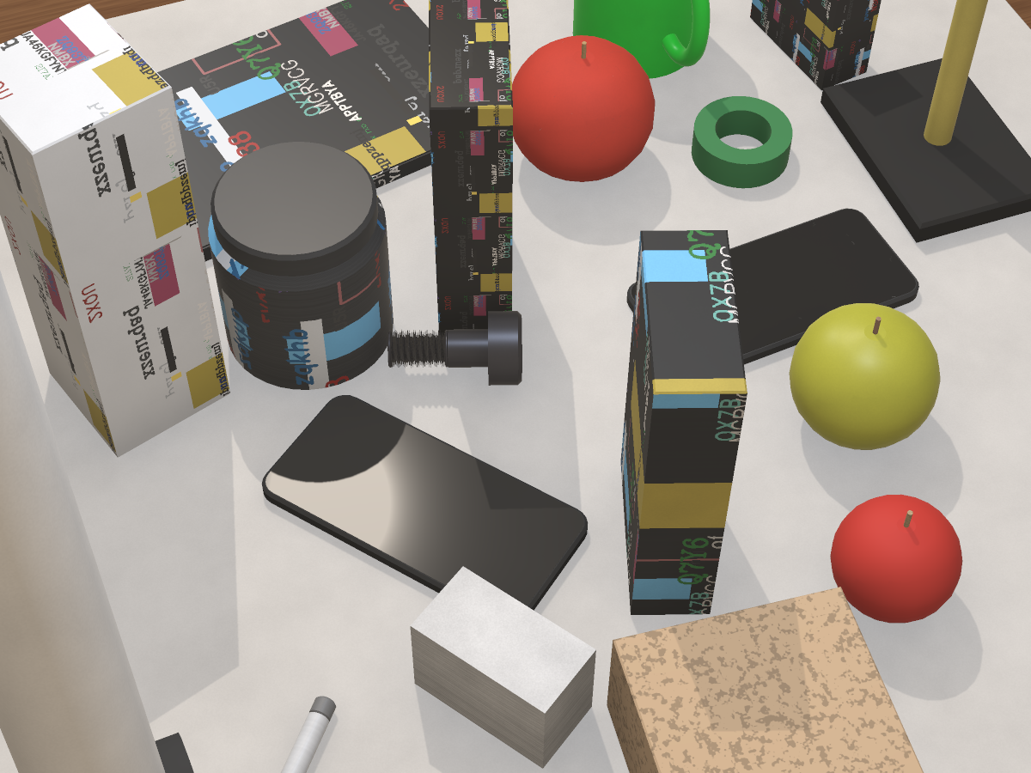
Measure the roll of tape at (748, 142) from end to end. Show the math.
True span ≈ 5.5 cm
Endpoints: (692, 136), (790, 147)
Span in the image = sqrt((790 - 692)^2 + (147 - 136)^2) = 99 px
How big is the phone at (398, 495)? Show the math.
True span ≈ 15.1 cm
Endpoints: (293, 442), (557, 576)
Span in the image = sqrt((557 - 293)^2 + (576 - 442)^2) = 296 px
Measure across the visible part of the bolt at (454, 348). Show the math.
True span ≈ 6.9 cm
Endpoints: (387, 348), (521, 348)
Span in the image = 521 - 387 = 134 px
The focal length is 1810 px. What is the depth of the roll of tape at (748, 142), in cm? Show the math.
Depth = focal length * true span / span in the image = 1810 * 5.5 / 99 = 100.6 cm
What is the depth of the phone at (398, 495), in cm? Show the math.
Depth = focal length * true span / span in the image = 1810 * 15.1 / 296 = 92.3 cm
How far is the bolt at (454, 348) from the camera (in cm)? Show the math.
Depth = focal length * true span / span in the image = 1810 * 6.9 / 134 = 93.2 cm
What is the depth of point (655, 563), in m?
0.814
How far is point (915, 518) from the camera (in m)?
0.818
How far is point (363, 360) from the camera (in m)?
0.925
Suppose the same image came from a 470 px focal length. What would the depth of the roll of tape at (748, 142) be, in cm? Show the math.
Depth = focal length * true span / span in the image = 470 * 5.5 / 99 = 26.1 cm
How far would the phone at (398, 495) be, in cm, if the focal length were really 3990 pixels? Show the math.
Depth = focal length * true span / span in the image = 3990 * 15.1 / 296 = 203.5 cm
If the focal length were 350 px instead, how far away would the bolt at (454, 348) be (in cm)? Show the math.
Depth = focal length * true span / span in the image = 350 * 6.9 / 134 = 18.0 cm
